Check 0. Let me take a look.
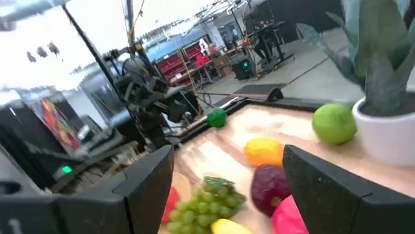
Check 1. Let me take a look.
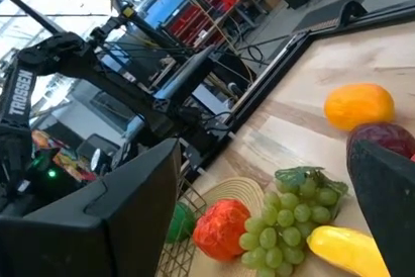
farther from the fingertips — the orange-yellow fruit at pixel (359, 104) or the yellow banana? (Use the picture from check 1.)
The orange-yellow fruit.
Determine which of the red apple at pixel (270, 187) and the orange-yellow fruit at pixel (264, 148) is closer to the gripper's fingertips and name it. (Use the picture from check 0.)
The red apple.
